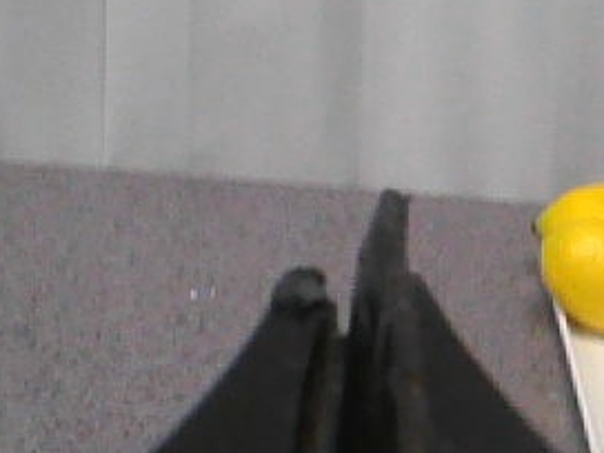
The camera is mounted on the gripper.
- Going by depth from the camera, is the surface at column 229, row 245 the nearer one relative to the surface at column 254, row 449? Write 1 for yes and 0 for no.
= 0
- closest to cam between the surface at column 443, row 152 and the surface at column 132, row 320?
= surface at column 132, row 320
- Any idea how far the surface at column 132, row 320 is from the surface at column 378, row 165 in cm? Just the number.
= 25.1
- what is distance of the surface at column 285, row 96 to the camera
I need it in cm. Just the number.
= 77.1
